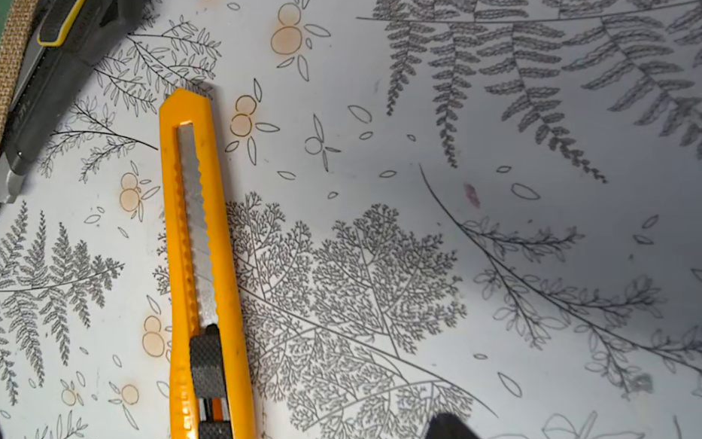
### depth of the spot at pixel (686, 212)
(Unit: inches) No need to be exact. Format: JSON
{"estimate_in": 7}

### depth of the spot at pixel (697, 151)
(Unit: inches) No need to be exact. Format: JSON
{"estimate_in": 7}

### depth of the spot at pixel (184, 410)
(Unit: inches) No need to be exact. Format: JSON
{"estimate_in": 8}

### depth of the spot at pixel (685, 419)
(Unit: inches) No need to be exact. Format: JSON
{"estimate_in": 7}

